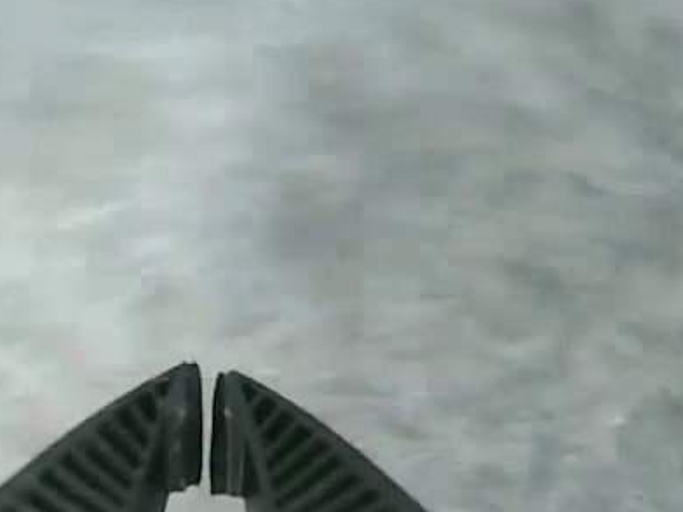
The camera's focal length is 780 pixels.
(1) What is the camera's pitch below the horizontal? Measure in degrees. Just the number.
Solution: 71
